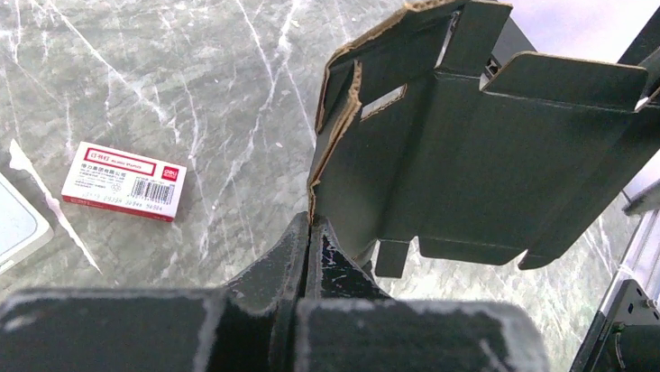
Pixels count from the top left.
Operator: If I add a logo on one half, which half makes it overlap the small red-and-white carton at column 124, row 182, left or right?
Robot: Left
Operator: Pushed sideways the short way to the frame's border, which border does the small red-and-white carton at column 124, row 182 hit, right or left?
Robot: Left
